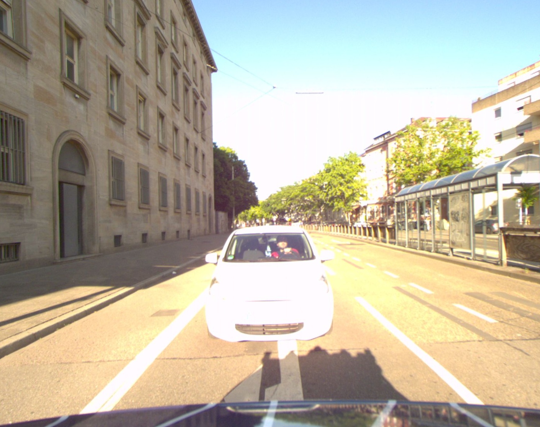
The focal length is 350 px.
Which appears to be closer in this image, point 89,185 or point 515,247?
point 515,247

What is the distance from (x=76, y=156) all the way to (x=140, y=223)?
6173 mm

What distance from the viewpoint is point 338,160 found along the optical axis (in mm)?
67336

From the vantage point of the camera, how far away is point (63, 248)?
497 inches

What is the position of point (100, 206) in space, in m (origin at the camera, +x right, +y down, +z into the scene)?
(-7.12, -0.26, 14.83)

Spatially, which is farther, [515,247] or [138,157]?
[138,157]

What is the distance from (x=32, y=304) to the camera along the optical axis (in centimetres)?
705

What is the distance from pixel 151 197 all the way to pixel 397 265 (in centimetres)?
1466

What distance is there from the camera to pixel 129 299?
806 cm

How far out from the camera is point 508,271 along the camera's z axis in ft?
30.4

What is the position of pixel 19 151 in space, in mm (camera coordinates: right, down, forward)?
(-7287, -1798, 10342)

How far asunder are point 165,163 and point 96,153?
30.3ft

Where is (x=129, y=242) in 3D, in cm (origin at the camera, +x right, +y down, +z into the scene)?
(-706, 150, 1764)

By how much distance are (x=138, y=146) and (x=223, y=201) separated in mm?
33806

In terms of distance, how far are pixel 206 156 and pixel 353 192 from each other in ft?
119

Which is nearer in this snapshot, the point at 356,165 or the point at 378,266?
the point at 378,266

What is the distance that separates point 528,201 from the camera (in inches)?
1245

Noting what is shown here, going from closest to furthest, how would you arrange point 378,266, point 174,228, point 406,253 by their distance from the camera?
point 378,266 < point 406,253 < point 174,228

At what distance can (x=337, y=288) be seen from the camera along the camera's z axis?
27.6ft

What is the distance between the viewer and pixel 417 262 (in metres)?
12.4

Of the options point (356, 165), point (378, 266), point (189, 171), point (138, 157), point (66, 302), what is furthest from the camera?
point (356, 165)

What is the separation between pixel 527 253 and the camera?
8.44 meters

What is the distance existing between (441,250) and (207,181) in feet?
88.6
